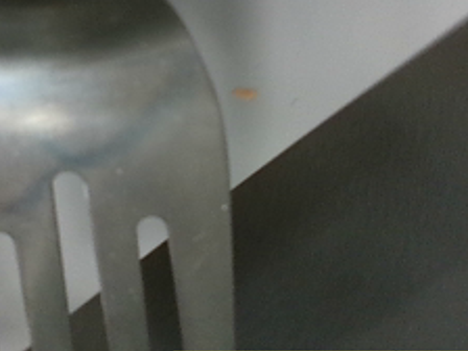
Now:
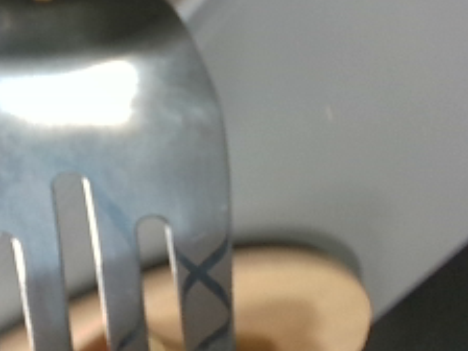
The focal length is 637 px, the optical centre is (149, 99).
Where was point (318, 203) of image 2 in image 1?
out of view
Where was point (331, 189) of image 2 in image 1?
out of view
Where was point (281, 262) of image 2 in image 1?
out of view
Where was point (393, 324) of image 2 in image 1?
out of view
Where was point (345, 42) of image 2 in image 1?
out of view
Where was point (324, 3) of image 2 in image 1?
out of view
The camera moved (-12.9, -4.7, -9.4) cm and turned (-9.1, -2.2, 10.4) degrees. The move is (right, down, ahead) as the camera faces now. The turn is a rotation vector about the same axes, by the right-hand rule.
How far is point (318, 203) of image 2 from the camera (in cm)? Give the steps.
Same point in image 1: out of view, so can't triangulate
Estimated depth ≈ 24.1 cm
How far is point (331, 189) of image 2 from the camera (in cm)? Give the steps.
Same point in image 1: out of view, so can't triangulate
Estimated depth ≈ 23.9 cm
